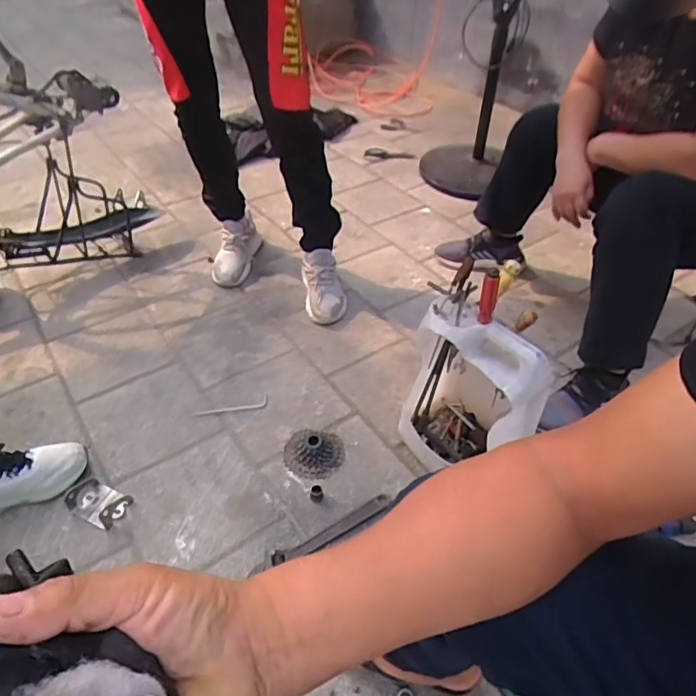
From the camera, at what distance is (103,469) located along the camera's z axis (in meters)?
1.042

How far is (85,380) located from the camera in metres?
1.228

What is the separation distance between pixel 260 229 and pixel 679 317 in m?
1.563

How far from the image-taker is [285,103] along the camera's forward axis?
153.9 cm

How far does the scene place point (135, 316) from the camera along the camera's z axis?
1.453 m

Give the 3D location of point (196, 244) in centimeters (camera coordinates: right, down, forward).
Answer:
(-50.8, -34.8, 176.9)

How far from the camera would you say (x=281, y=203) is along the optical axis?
2177 millimetres

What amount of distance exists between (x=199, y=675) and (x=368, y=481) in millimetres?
762

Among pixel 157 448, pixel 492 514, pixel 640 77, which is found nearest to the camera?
pixel 492 514

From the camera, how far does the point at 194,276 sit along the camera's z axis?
64.79 inches

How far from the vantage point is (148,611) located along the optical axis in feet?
0.841

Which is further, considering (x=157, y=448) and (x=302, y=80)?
(x=302, y=80)

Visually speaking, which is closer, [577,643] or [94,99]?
[577,643]

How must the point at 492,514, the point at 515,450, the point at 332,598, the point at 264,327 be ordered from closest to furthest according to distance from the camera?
the point at 332,598
the point at 492,514
the point at 515,450
the point at 264,327

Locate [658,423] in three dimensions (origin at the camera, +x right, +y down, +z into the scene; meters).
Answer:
(0.170, 0.041, 0.288)

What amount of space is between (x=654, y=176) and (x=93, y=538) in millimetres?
1428

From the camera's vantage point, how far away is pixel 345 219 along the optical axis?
2.145 m

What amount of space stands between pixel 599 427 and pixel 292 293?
1297mm

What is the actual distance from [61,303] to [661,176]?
1608 mm

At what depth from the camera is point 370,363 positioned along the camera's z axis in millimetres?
1329

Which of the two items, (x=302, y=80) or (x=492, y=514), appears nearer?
(x=492, y=514)

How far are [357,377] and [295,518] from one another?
42.3cm

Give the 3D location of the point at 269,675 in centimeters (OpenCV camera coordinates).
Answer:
(-4.1, 17.3, 27.9)
